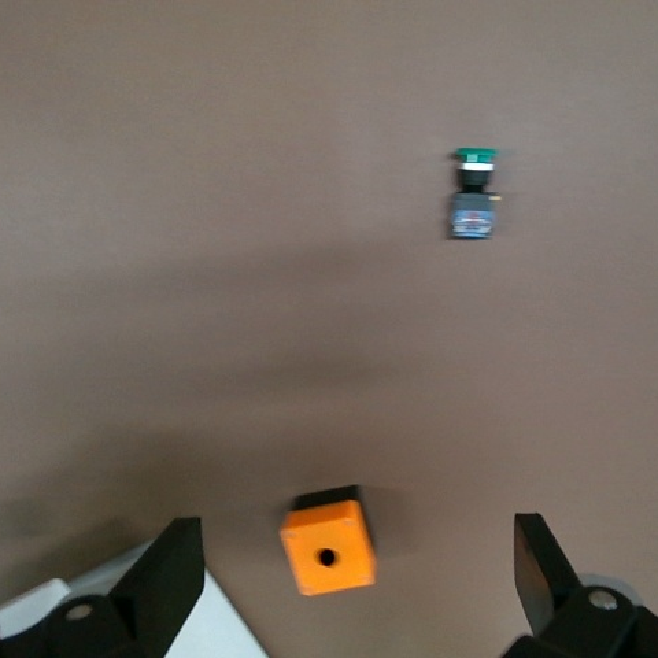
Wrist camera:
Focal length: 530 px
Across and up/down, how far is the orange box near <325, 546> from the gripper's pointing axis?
You'd move 0.053 m left and 0.192 m down.

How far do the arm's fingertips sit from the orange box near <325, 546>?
0.391 m away.

